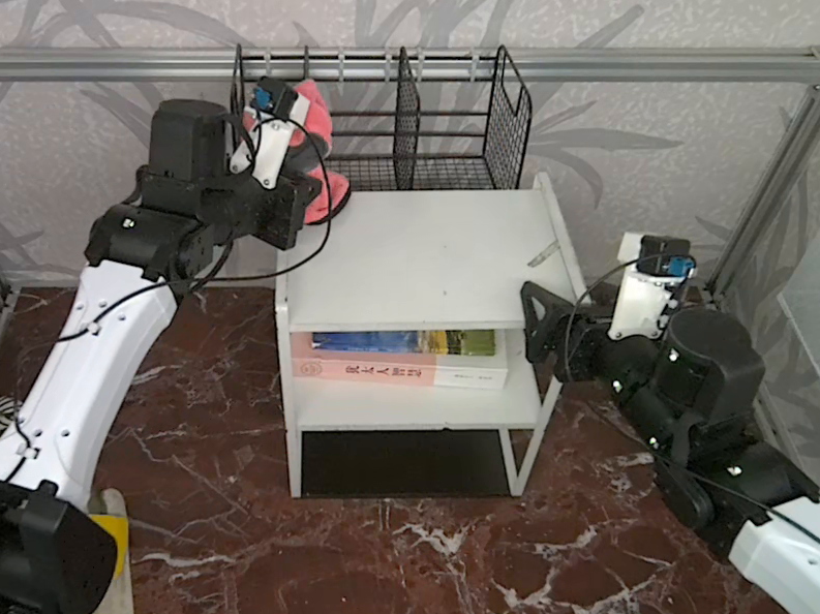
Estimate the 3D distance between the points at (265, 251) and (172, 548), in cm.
42.2
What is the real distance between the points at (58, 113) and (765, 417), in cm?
109.5
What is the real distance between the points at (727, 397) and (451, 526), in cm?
48.4
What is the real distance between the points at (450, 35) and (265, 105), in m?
0.395
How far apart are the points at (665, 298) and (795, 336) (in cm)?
38.5
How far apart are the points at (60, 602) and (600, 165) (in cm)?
94.7
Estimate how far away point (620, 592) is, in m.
0.914
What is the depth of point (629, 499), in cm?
99.4
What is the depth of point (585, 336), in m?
0.649
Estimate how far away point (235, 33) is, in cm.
95.9
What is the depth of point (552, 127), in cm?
106.4
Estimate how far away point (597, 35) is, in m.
0.962
